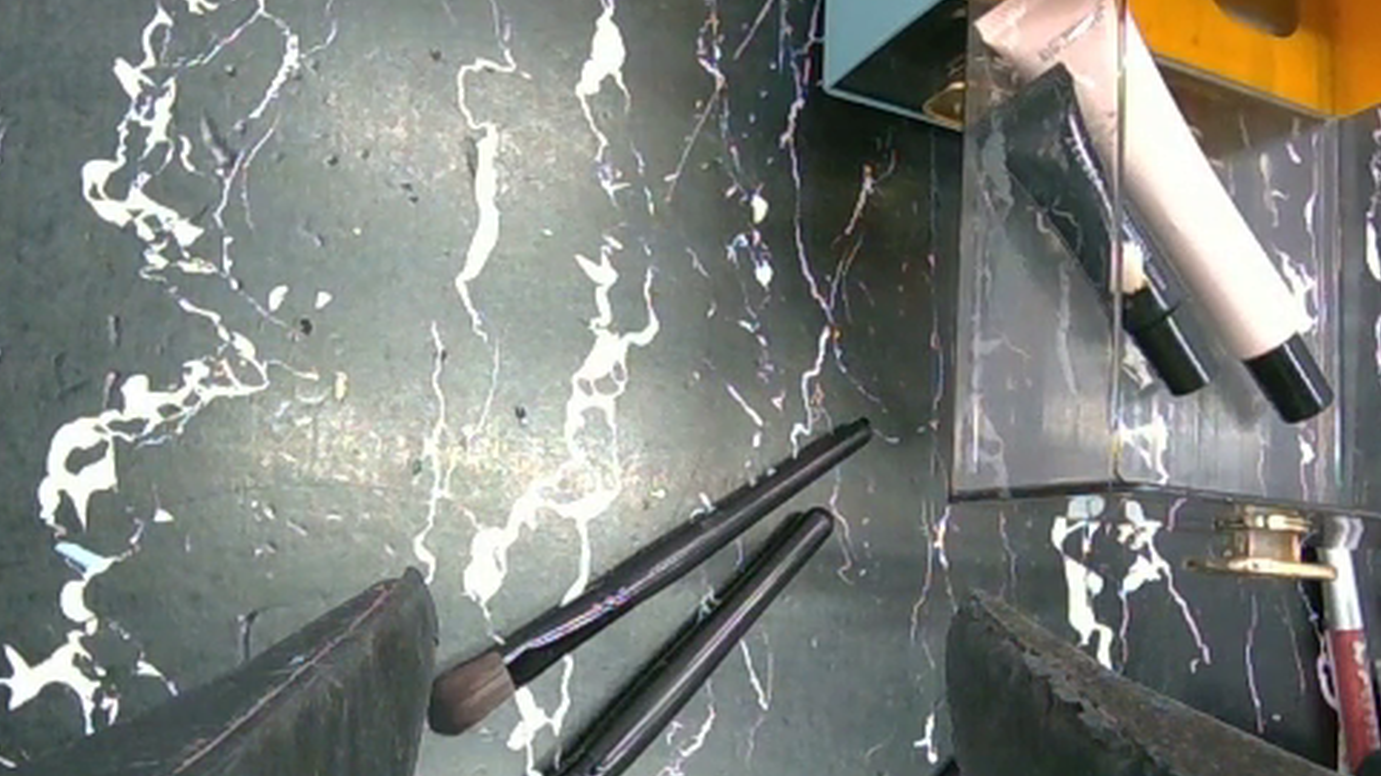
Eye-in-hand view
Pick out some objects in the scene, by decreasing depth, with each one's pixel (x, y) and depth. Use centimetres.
1. black makeup brush: [465, 694]; 30.3 cm
2. black cosmetic tube: [1050, 150]; 29.4 cm

